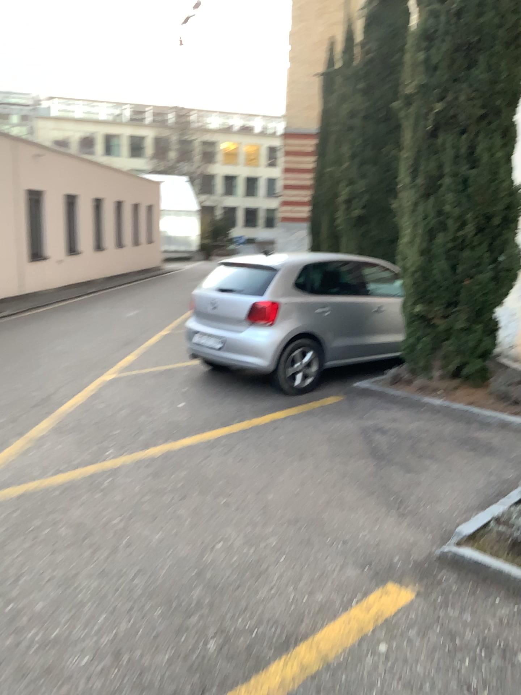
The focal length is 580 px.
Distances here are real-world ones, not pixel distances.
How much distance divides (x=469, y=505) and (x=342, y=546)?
3.26 ft

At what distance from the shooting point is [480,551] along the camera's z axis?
9.62 feet

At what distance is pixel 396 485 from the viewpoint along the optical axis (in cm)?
388

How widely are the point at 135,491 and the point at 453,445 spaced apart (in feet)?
8.53

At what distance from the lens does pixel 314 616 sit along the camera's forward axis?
96.8 inches

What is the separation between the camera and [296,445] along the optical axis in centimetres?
469

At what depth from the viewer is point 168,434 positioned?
4891mm

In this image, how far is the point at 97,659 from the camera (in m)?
2.21

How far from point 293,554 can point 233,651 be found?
2.62 ft

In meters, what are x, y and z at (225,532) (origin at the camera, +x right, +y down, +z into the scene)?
(-0.19, 1.06, 3.21)

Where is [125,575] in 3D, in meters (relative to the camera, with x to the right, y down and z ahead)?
(-0.64, 1.13, 2.77)

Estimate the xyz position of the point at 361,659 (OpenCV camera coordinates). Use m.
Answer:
(0.39, 1.24, 2.25)

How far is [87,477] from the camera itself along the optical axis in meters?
3.93

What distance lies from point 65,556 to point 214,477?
4.06ft

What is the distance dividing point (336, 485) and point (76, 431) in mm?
2295

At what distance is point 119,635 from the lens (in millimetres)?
2354

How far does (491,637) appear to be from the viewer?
2.39m
